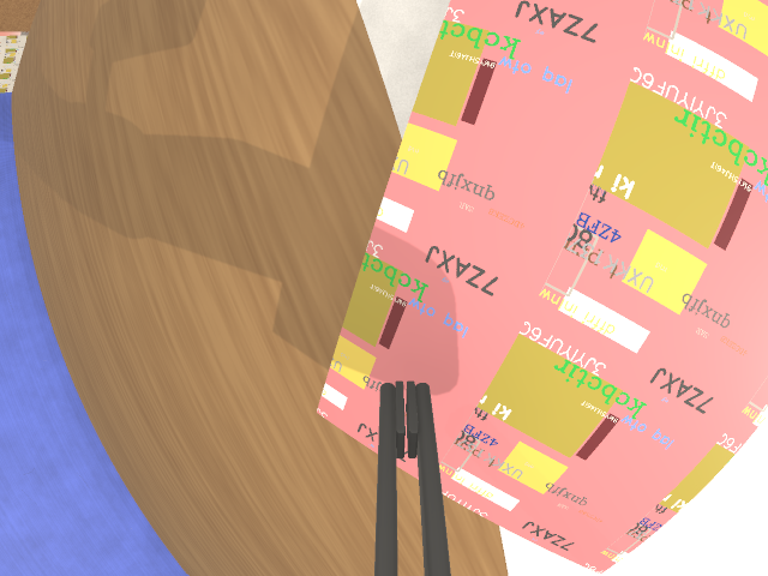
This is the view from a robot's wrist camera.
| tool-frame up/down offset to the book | Up by 43 mm |
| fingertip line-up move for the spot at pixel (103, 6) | Left by 277 mm; up by 219 mm |
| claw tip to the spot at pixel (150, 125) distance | 251 mm |
